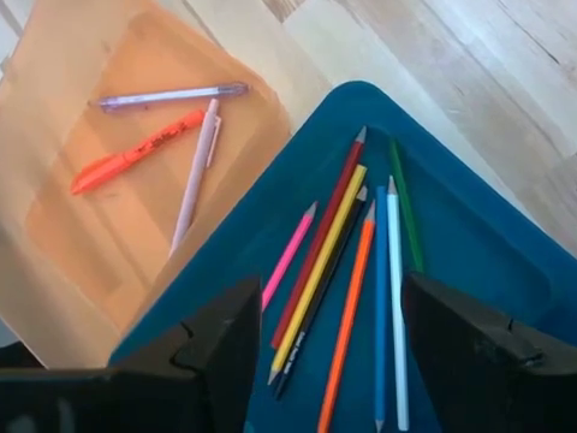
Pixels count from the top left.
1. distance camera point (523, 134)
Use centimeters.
24.1 cm
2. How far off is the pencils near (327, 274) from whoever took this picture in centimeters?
27.5 cm
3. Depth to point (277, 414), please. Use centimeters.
29.7 cm
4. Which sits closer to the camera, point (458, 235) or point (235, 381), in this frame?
point (235, 381)
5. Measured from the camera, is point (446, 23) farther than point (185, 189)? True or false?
false
